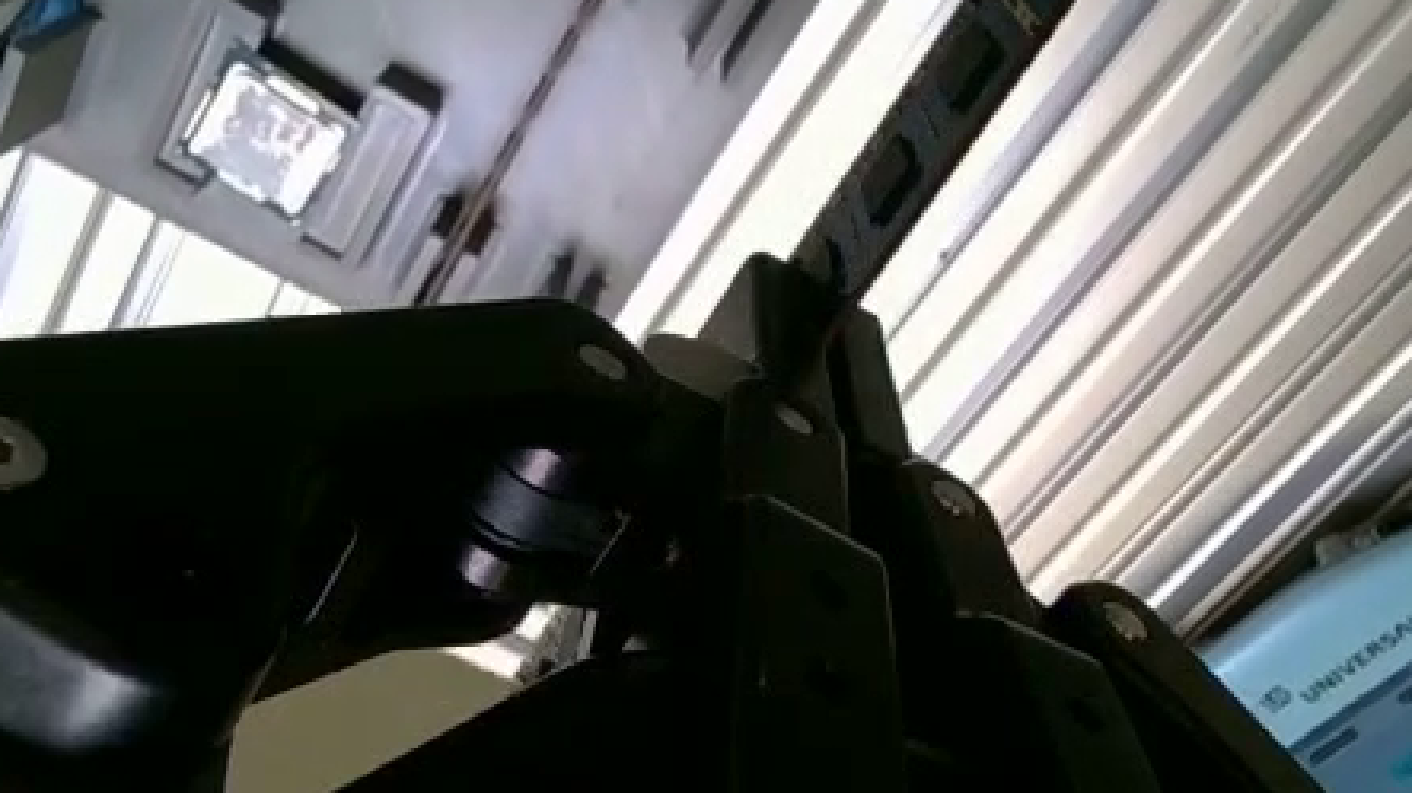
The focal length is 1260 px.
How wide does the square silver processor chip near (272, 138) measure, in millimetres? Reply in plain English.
Around 36 millimetres across.
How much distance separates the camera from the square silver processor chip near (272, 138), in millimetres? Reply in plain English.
About 335 millimetres from the camera.
